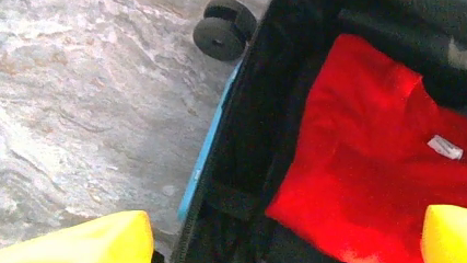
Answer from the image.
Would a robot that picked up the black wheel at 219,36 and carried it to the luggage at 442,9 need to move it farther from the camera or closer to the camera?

closer

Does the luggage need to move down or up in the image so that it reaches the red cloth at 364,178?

down

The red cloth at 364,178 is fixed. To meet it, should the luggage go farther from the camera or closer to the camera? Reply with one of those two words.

farther

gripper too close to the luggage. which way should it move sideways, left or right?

left

